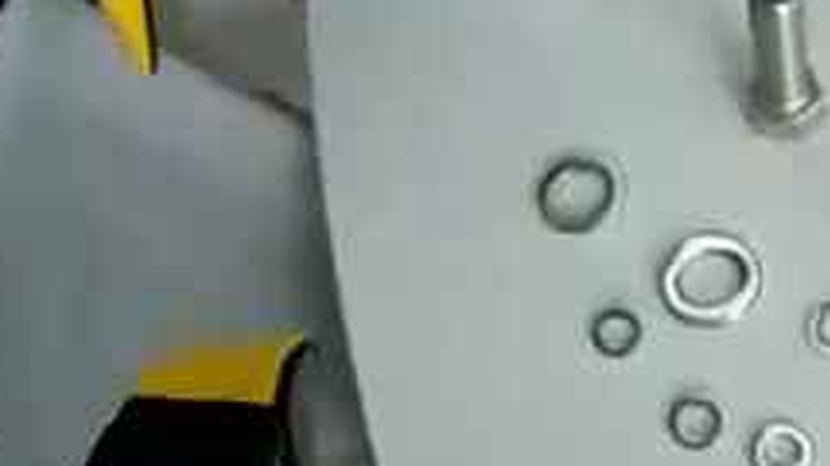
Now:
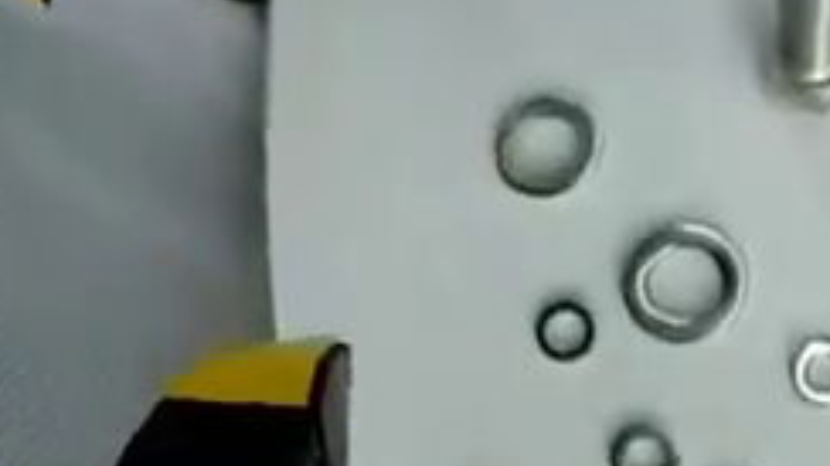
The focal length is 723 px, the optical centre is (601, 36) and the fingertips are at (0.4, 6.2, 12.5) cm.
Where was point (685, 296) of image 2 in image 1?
[712, 291]
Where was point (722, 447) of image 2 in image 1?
[761, 402]
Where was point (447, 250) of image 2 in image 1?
[505, 283]
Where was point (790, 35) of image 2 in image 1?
[766, 77]
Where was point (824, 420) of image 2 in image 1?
out of view
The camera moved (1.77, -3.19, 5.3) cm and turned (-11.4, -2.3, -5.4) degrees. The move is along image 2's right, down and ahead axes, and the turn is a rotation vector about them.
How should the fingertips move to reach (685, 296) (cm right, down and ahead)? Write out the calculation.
Match in image 1: (712, 291)
Lens distortion: small
Corrected for the turn = (712, 291) rotated by (11.4, 2.3, 5.4) degrees = (719, 149)
Disparity in y = 149 − 296 = -147 px
Pixels from centre = 149 − 36 = 113 px
Depth = (focal length × move down − pixels from centre × move ahead) / disparity = (723 × (-3.19) − 113 × 5.3) / (-147) = (-2306.37 − 598.9) / (-147) = -2905.27 / (-147) = 19.8 cm
Right of the camera ≈ 2.4 cm
Down from the camera ≈ 7.5 cm
Offset = (right, down, depth) − fingertips = (2.4, 7.5, 19.8) − (0.4, 6.2, 12.5) = (2.0, 1.3, 7.3) cm
Between the fingers? no
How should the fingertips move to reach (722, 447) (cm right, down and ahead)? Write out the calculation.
Match in image 1: (761, 402)
Lens distortion: significant, but it mostly cancels in the depth
Corrected for the turn = (761, 402) rotated by (11.4, 2.3, 5.4) degrees = (752, 252)
Disparity in y = 252 − 447 = -195 px
Pixels from centre = 252 − 36 = 216 px
Depth = (focal length × move down − pixels from centre × move ahead) / disparity = (723 × (-3.19) − 216 × 5.3) / (-195) = (-2306.37 − 1144.8) / (-195) = -3451.17 / (-195) = 17.7 cm
Right of the camera ≈ 3.4 cm
Down from the camera ≈ 11.5 cm
Offset = (right, down, depth) − fingertips = (3.4, 11.5, 17.7) − (0.4, 6.2, 12.5) = (3.0, 5.3, 5.2) cm
Between the fingers? no
